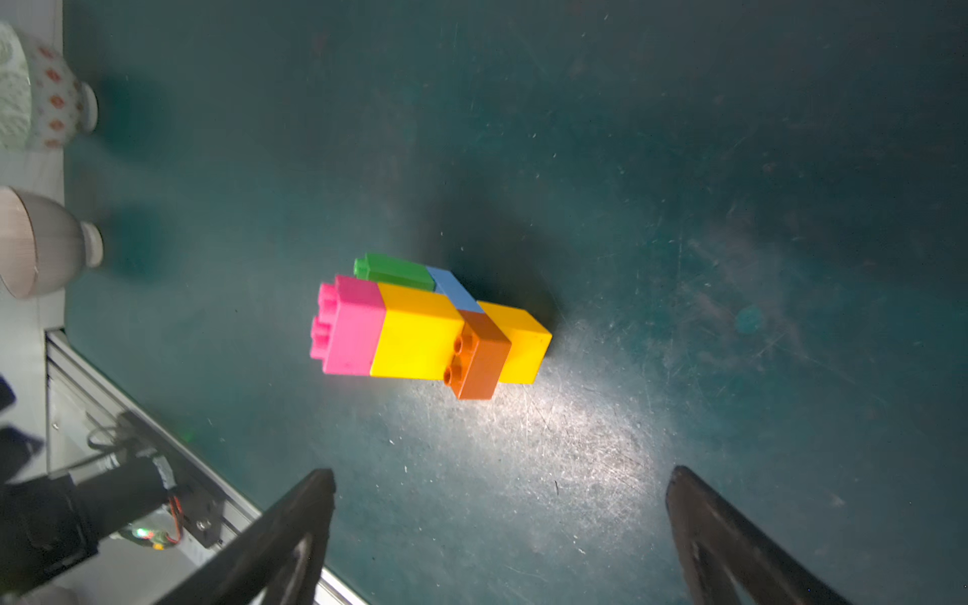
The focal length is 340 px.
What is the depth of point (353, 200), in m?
0.27
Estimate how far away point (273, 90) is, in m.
0.29
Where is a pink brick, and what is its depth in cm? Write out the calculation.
Location: (348, 324)
Edge pixels: (313, 319), (380, 334)
Apparent size = √((380 − 313)² + (334 − 319)²) = 69 px
Real size ≈ 3.0 cm
Depth = focal length × real size / apparent size = 340 × 3.0 / 69 = 14.8 cm
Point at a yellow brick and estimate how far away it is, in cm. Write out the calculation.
Location: (425, 322)
Edge pixels: (382, 330), (456, 336)
Apparent size = √((456 − 382)² + (336 − 330)²) = 74 px
Real size ≈ 3.5 cm
Depth = focal length × real size / apparent size = 340 × 3.5 / 74 = 16.1 cm
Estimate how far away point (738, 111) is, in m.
0.17
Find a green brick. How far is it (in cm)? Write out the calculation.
Location: (378, 267)
Edge pixels: (354, 263), (431, 277)
Apparent size = √((431 − 354)² + (277 − 263)²) = 78 px
Real size ≈ 4.3 cm
Depth = focal length × real size / apparent size = 340 × 4.3 / 78 = 18.7 cm
